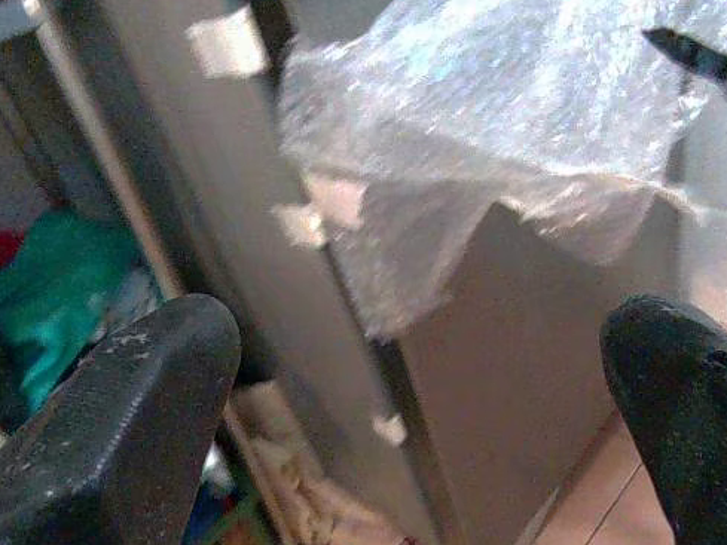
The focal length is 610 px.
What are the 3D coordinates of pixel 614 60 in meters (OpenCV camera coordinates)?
(0.154, -0.130, 0.372)

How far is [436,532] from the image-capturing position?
2.568 ft

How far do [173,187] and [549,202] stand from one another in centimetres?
39.3

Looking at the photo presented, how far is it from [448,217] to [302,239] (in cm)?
12.5

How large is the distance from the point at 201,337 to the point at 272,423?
0.849 m

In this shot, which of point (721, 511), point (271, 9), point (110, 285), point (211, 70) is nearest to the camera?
point (721, 511)

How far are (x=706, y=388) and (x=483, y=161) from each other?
323 mm

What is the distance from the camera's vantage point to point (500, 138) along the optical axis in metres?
0.372

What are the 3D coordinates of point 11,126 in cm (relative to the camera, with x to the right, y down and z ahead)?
(-47.5, -19.6, 84.4)

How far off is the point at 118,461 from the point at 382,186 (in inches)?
14.09

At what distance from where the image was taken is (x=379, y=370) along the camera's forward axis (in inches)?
22.40

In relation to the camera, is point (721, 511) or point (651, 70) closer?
point (721, 511)

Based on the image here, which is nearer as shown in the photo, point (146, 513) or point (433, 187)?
point (146, 513)

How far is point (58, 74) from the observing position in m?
0.514

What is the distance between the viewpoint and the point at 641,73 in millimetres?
375

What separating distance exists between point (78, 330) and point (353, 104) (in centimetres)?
44.4

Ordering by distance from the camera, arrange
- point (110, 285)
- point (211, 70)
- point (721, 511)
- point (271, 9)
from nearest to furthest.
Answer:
point (721, 511), point (271, 9), point (211, 70), point (110, 285)

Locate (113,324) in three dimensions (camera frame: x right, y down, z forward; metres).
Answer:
(-0.289, 0.061, 0.713)

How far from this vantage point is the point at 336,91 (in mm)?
359

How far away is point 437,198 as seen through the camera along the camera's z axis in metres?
0.440

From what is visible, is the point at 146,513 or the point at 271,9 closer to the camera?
the point at 146,513

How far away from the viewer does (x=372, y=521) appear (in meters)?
0.907

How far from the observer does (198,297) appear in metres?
0.100
